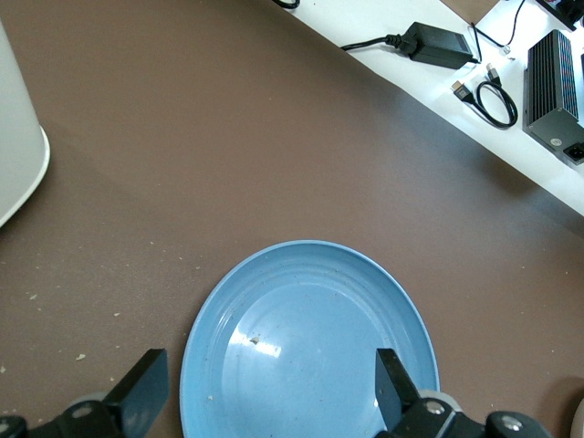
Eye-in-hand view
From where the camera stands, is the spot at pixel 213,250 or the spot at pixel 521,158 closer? The spot at pixel 213,250
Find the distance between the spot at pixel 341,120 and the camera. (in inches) Around 15.3 inches
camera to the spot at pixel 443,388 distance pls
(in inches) Around 12.4 inches
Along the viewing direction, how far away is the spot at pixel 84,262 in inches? Around 9.2 inches
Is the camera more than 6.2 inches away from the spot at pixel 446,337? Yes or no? Yes
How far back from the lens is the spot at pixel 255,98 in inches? Around 13.8 inches
